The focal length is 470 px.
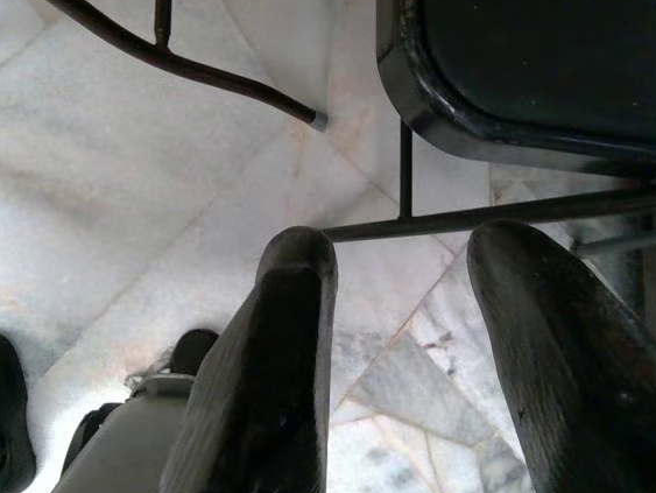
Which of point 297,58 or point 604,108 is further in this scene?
point 297,58

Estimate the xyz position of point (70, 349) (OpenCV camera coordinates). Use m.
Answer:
(-0.323, 0.128, 0.600)

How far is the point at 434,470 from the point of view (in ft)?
2.227

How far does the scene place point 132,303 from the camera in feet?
2.022

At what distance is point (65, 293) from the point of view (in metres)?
0.605

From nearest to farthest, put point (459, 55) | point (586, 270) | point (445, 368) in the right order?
point (586, 270), point (459, 55), point (445, 368)

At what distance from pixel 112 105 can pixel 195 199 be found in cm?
16.7

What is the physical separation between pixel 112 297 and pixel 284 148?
11.90 inches

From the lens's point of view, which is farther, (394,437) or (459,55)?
(394,437)

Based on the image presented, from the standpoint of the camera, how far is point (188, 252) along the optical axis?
633mm

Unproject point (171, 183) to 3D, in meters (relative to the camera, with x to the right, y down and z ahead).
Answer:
(-0.209, -0.086, 0.635)

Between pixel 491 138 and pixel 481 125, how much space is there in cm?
1.0

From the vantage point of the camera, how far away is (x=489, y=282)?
91 mm

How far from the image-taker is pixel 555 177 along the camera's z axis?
2.457ft

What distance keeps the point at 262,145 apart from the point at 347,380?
0.350 meters

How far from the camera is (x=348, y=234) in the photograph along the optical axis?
1.912 feet

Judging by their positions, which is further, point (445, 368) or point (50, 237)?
point (445, 368)

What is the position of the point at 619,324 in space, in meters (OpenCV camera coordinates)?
(0.040, 0.011, 0.063)

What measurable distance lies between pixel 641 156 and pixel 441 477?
0.543 metres

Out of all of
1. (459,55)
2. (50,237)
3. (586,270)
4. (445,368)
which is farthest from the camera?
(445,368)

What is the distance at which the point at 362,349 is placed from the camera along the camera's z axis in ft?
2.203

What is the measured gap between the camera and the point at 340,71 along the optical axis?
2.252 ft

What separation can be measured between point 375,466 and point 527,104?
1.816ft
